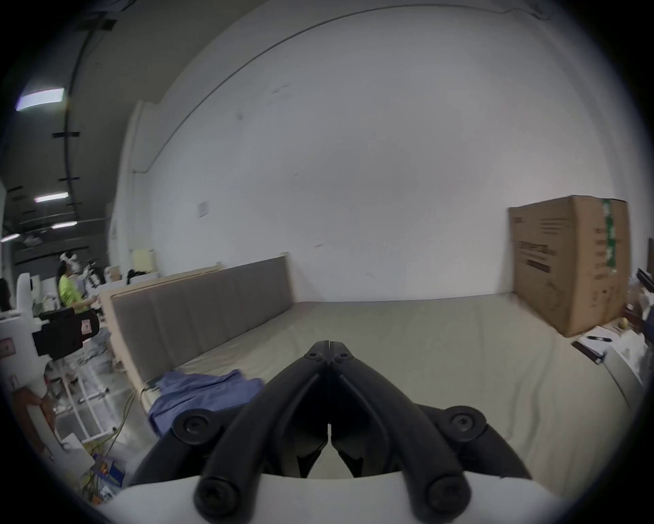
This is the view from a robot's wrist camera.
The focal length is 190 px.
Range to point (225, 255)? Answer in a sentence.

Point (225, 255) appears at a camera distance of 1780 mm.

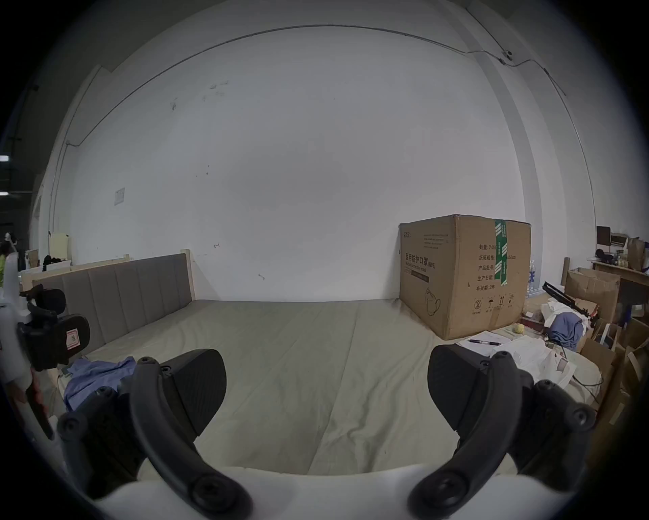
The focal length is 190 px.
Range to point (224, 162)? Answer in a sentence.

Point (224, 162) appears at a camera distance of 1161 mm.

